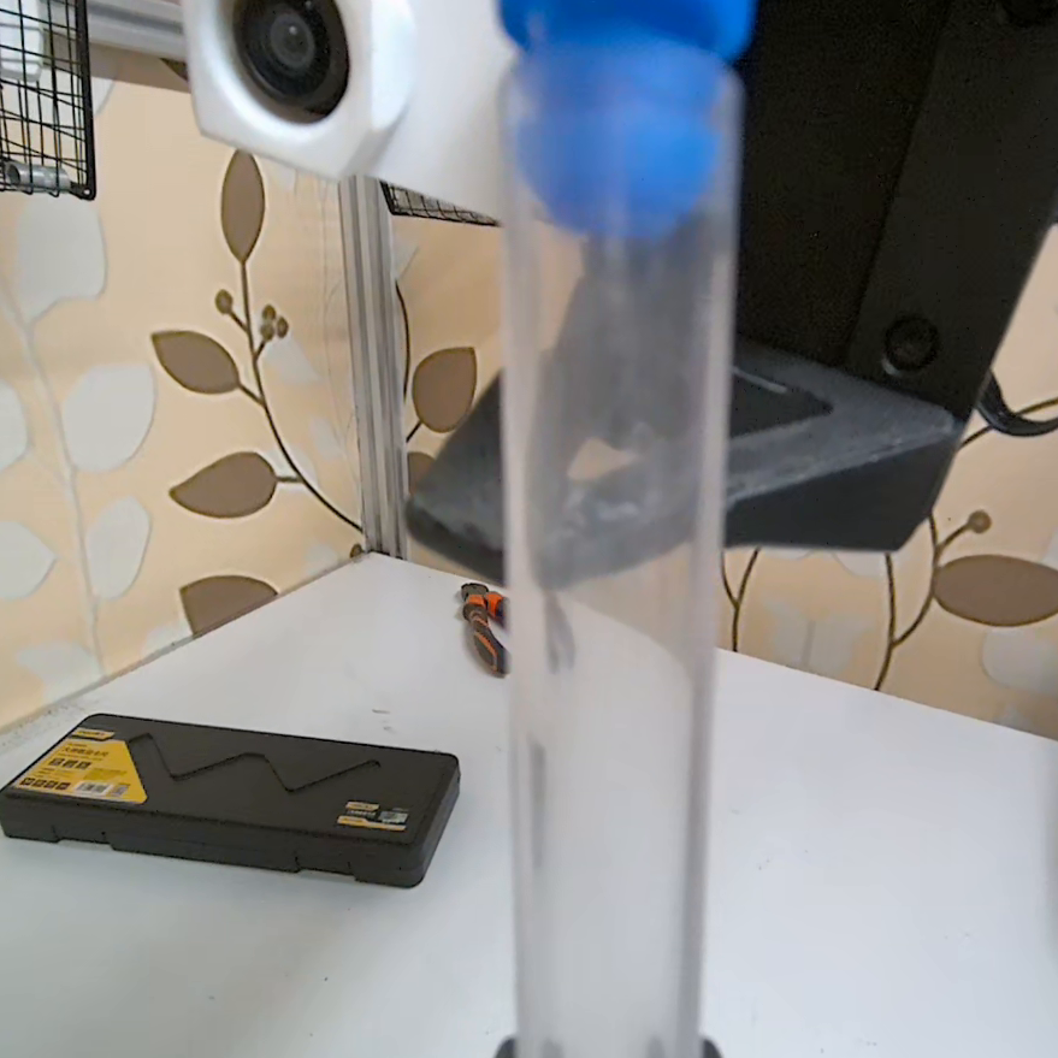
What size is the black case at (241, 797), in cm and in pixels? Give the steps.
Physical size ≈ 24.8 cm
Opposite edges: (21, 772), (446, 822)
Apparent size = √((446 - 21)² + (822 - 772)²) = 428 px
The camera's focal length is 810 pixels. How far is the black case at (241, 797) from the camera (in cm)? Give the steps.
Depth = focal length · physical size / apparent size = 810 · 24.8 / 428 = 46.9 cm
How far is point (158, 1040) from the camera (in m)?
0.356
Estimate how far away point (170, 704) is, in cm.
58.2
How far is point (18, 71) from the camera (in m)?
0.360
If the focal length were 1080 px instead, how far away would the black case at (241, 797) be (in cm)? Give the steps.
Depth = focal length · physical size / apparent size = 1080 · 24.8 / 428 = 62.6 cm
